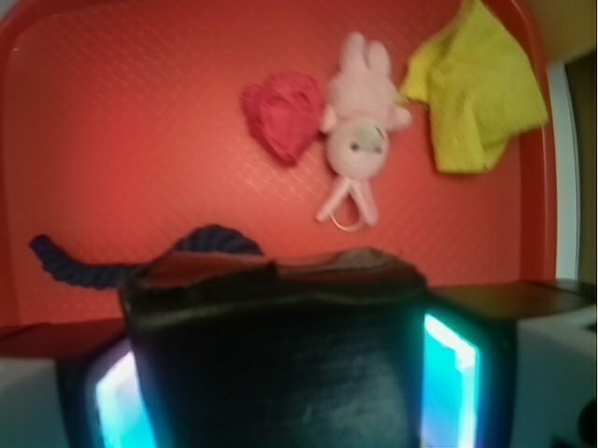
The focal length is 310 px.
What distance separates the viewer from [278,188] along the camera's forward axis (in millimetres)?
208

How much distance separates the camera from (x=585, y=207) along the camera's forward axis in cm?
21.4

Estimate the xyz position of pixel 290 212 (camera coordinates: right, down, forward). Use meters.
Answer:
(0.004, -0.011, 0.209)

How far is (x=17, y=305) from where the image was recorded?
0.700ft

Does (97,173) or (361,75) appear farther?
(97,173)

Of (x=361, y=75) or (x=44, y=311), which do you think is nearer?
(x=361, y=75)

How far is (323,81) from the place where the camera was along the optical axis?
0.664 feet

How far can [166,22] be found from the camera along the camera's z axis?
19.8cm

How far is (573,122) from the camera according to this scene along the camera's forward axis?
209 millimetres

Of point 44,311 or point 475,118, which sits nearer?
point 475,118

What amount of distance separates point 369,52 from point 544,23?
13.3 cm

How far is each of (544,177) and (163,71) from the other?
268 mm

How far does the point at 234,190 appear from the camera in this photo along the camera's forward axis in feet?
0.683

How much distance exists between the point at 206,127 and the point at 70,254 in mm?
132

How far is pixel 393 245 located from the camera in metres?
0.212

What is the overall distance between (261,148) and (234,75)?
0.052 meters

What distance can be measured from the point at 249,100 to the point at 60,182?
5.69 inches

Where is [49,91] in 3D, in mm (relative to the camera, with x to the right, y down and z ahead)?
(-165, -96, 201)

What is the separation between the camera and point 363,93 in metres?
0.174

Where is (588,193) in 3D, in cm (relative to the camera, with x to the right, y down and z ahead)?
(23.2, -2.7, 21.1)

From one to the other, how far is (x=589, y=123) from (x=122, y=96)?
340 mm
